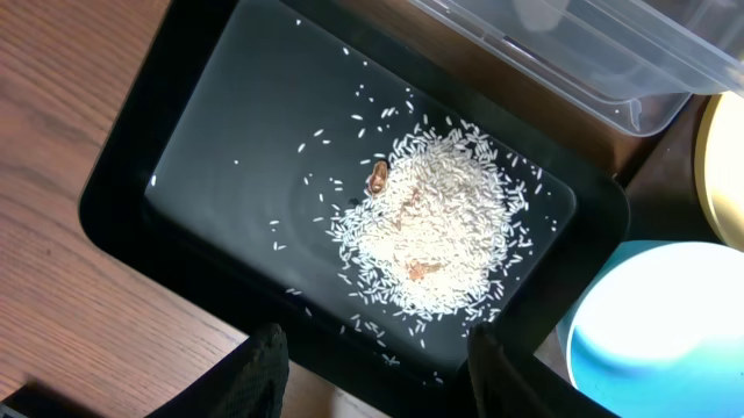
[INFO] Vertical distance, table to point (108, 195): 0.024 m
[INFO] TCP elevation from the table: 0.156 m
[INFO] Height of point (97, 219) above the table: 0.032 m
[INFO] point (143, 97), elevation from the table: 0.034 m
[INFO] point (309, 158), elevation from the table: 0.000 m
